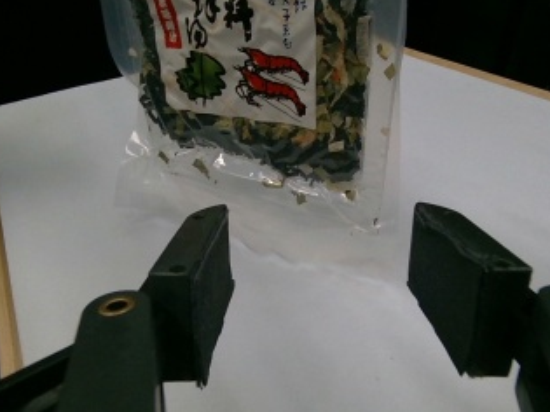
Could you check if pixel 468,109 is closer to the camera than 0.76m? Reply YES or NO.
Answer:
YES
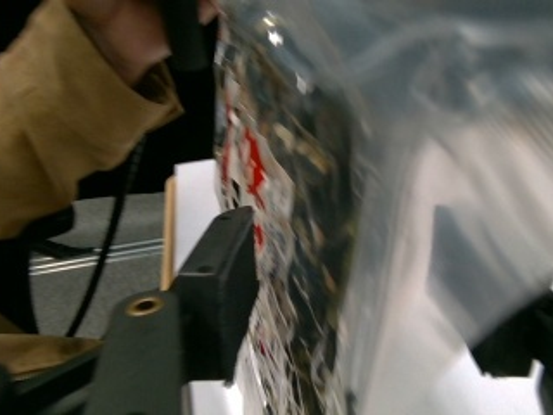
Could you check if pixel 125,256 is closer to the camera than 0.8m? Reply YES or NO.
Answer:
NO
